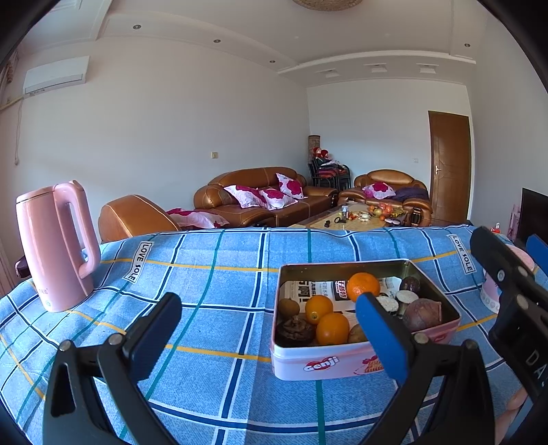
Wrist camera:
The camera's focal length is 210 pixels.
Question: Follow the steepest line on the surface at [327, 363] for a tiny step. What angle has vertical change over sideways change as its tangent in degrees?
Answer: 89 deg

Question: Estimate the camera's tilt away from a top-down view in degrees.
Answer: 74 deg

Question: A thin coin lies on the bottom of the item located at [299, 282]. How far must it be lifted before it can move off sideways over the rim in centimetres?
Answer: 4.5 centimeters

